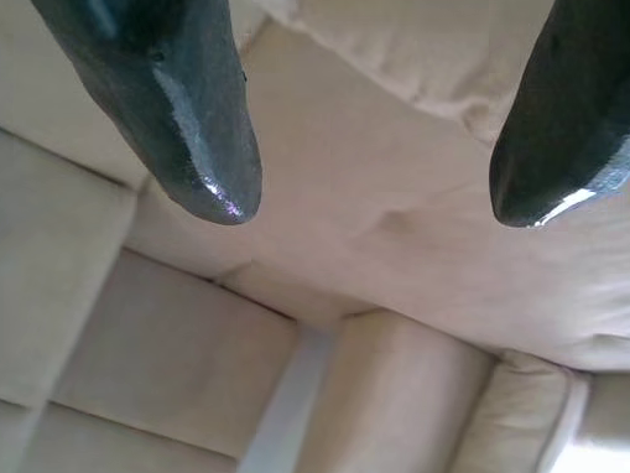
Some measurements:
Input: Okay, the point at (178, 157) versus the point at (423, 351): which one's closer to the camera?
Output: the point at (178, 157)
Input: Camera distance of the point at (324, 292)?
Output: 104.1 centimetres
Input: Which one is less deep in the scene, the point at (183, 93) or the point at (46, 228)?
Output: the point at (183, 93)
Input: Between the point at (371, 390) and the point at (228, 191), which is at greater depth?
Output: the point at (371, 390)
Input: Checking: how far is the point at (228, 191) from the point at (178, 157)?
Output: 1.5 centimetres
Input: If you measured straight from the point at (324, 292) to the point at (46, 228) with a ruler, what would you get?
Output: 54.1 centimetres
